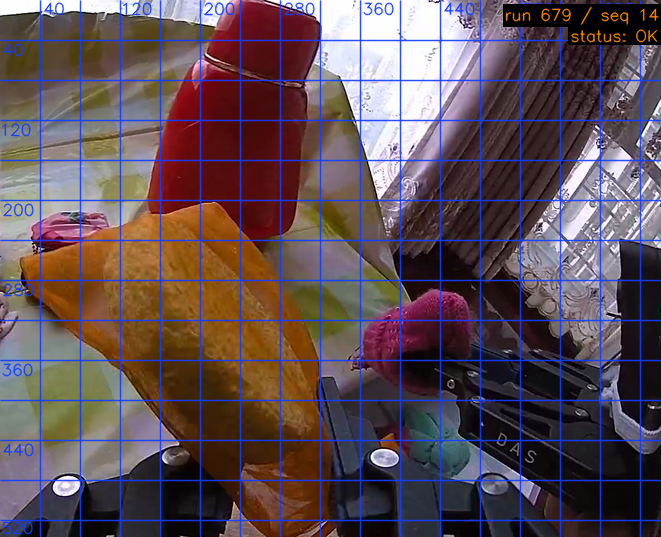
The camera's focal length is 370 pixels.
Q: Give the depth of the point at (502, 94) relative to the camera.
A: 110.3cm or so.
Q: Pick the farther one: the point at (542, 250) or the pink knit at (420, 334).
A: I'd go with the point at (542, 250).
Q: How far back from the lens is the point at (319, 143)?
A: Looks like 44.6cm.
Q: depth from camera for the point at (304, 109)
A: Close to 29.5cm.
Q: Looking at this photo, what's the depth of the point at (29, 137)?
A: Roughly 33.6cm.
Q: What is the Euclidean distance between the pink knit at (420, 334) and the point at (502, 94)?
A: It comes to 126.6cm.
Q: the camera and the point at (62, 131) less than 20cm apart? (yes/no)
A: no
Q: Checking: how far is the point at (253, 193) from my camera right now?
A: Its depth is about 29.9cm.
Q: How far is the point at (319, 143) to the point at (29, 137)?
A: ~38.6cm
